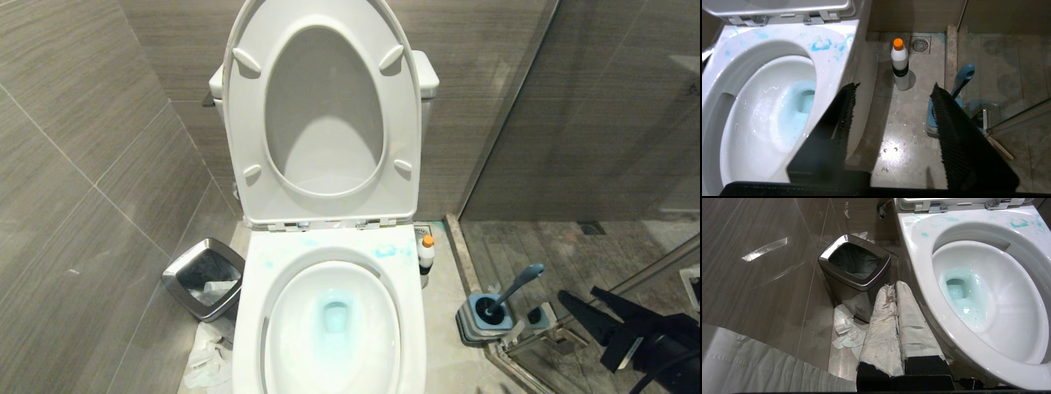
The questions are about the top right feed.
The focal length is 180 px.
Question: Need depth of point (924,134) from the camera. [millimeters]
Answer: 731 millimeters

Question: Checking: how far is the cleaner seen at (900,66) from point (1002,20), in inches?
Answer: 20.1 inches

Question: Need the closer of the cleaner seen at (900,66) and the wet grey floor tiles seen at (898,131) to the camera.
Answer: the cleaner

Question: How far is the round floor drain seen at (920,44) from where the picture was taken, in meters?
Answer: 0.908 meters

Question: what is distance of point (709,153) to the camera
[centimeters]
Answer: 41.1 centimeters

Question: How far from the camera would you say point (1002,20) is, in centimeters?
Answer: 73.0 centimeters

